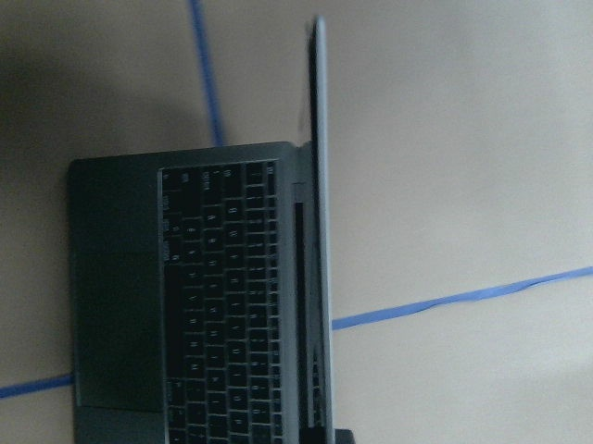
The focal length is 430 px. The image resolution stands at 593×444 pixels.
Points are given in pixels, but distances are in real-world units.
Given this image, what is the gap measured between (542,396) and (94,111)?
0.485 metres

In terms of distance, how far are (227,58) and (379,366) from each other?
0.313 m

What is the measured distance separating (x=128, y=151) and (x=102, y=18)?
123 mm

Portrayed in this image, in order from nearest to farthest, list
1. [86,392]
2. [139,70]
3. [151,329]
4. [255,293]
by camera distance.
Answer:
1. [255,293]
2. [151,329]
3. [86,392]
4. [139,70]

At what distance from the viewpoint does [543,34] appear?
15.68 inches

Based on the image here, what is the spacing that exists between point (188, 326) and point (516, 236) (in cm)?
30.0

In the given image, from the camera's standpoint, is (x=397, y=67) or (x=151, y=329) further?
(x=397, y=67)

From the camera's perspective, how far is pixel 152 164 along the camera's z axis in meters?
0.326

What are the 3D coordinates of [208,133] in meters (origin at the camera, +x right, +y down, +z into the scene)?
(-0.080, -0.083, 0.391)

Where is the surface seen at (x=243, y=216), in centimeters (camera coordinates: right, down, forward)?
(-3.7, -0.5, 29.6)

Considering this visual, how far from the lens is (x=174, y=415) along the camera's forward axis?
315 millimetres

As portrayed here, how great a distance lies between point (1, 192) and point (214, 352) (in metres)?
0.252

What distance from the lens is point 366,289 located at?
15.48 inches

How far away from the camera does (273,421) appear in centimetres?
28.4

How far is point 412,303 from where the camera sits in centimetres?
39.3

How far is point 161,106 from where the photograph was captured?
390 millimetres

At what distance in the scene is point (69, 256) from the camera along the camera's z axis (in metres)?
0.360

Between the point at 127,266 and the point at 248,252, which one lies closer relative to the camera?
the point at 248,252

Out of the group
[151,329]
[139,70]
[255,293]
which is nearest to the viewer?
[255,293]

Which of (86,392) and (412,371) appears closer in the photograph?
(86,392)

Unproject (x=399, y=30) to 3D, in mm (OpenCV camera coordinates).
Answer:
(95, -179, 396)

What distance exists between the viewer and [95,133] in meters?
0.389

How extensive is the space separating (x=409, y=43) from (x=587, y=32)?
0.169 metres
